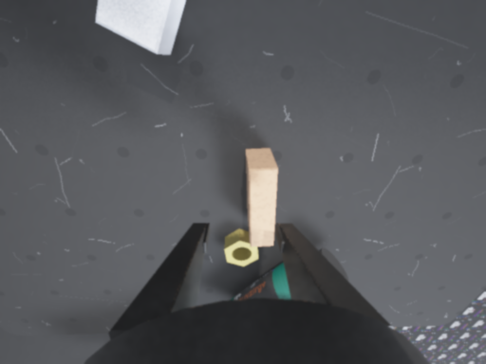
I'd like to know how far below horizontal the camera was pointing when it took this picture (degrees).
59°.
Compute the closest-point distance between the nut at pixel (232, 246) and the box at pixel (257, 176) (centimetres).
1.2cm.
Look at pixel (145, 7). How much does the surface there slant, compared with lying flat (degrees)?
0°.
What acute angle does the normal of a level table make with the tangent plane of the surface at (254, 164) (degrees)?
1°.
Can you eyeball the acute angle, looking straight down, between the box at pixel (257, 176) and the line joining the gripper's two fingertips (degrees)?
87°.
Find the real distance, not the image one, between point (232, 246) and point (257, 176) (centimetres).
7.5cm.
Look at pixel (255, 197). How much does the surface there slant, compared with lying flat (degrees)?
1°.
